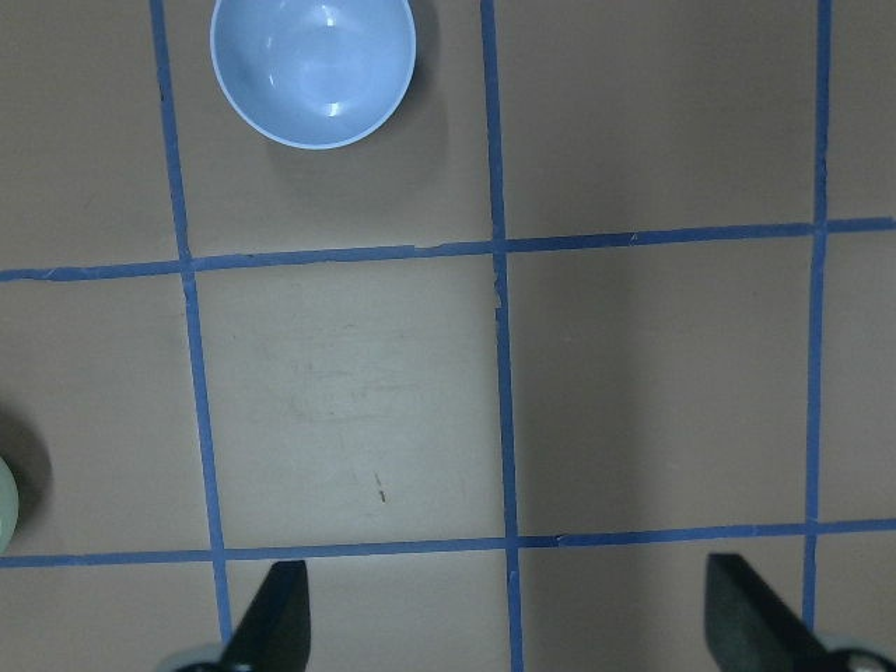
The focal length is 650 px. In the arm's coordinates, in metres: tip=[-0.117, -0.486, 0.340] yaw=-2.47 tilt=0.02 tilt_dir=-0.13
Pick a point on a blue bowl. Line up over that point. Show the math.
Blue bowl: pixel (312, 70)
Going straight down, the gripper lands at: (476, 367)
Offset right in the picture ≈ -0.114 m
Offset up in the picture ≈ 0.221 m
Picture right, in the arm's axes = (cos(yaw), sin(yaw)) = (cos(-2.47), sin(-2.47)) = (-0.783, -0.622)
Picture up, in the arm's axes = (-sin(yaw), cos(yaw)) = (0.622, -0.783)
Move = offset right × picture right + offset up × picture up = -0.114 × (-0.783, -0.622) + 0.221 × (0.622, -0.783) = (0.227, -0.102) m
Target = tip + move = (-0.117, -0.486) + (0.227, -0.102) = (0.110, -0.588) m
Distance to move = √(0.227² + (-0.102)²) = 0.249 m
Lined up before the move (within 0.02 m)? 0.249 ≥ 0.02, so no
